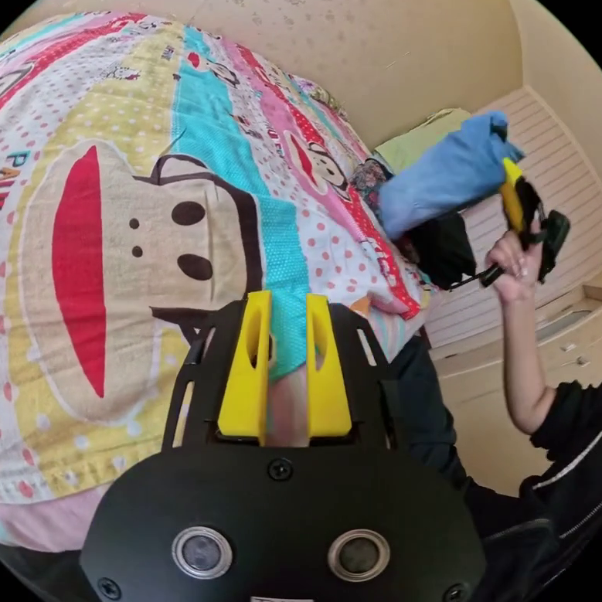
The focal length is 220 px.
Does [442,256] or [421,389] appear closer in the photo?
[421,389]

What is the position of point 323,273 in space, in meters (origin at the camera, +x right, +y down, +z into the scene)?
(0.023, -0.029, 0.224)

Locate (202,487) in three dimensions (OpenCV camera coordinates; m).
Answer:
(-0.024, 0.047, 0.039)

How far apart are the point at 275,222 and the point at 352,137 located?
54.85 inches

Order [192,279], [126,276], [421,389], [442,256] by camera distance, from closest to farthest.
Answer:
[126,276] → [192,279] → [421,389] → [442,256]

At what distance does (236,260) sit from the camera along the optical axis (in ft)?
0.543

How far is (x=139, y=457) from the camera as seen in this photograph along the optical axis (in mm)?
72

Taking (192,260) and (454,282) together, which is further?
(454,282)

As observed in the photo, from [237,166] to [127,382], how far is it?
0.249 m

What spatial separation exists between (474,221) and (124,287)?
2.845 m

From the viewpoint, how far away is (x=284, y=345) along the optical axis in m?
0.166

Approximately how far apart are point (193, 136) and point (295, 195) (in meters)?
0.175

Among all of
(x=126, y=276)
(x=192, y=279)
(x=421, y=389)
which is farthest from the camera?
(x=421, y=389)

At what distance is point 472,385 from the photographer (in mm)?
1253

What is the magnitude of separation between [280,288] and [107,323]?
135 mm

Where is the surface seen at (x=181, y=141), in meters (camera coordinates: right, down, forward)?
(-0.126, -0.173, 0.175)

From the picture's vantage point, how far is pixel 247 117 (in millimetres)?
339

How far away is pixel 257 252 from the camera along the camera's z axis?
0.604 ft

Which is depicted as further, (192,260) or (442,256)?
(442,256)

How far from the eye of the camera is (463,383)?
1.353 meters

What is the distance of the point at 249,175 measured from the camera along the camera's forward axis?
0.782ft

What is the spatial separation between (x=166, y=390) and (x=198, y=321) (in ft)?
0.150

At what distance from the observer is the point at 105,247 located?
0.288 ft
